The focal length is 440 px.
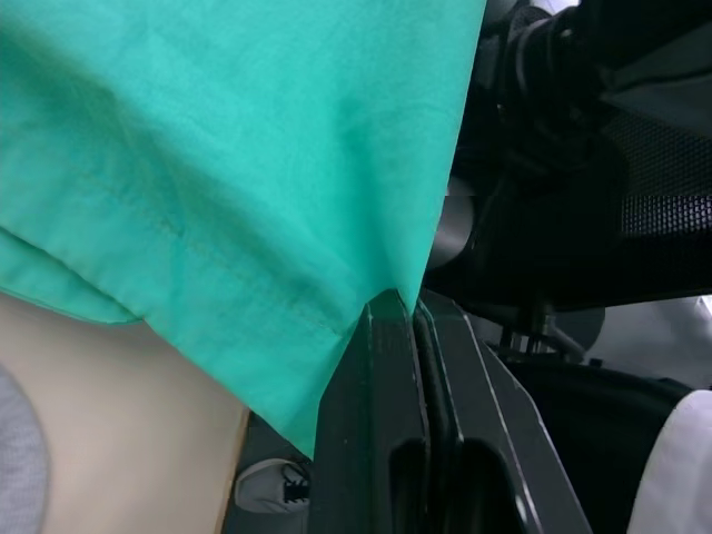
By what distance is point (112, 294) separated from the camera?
0.11 meters

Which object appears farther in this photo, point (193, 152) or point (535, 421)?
point (193, 152)

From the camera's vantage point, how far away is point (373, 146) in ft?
0.33

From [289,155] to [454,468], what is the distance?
7.7 centimetres

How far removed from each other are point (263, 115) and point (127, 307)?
6.0 cm

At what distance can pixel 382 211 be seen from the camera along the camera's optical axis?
9.4cm

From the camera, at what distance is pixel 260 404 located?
98mm

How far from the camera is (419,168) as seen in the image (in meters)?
0.09

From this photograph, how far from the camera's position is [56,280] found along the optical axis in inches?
4.44

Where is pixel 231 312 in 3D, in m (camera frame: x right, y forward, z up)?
(-0.028, 0.100, -0.011)

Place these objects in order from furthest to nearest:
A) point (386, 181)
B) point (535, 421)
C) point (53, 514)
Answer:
point (53, 514) → point (386, 181) → point (535, 421)

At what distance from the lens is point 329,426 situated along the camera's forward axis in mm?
61

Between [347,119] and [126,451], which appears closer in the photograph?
[347,119]

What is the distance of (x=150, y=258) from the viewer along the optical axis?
105 millimetres

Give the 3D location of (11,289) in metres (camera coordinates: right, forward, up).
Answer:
(-0.093, 0.117, -0.007)

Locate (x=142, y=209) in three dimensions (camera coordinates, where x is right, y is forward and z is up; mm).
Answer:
(-50, 103, 13)

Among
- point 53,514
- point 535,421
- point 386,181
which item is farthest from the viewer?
point 53,514

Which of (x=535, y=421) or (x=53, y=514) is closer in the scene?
(x=535, y=421)

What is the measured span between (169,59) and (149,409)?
0.12m

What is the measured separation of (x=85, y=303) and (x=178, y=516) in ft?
0.32

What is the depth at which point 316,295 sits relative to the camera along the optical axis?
95 mm
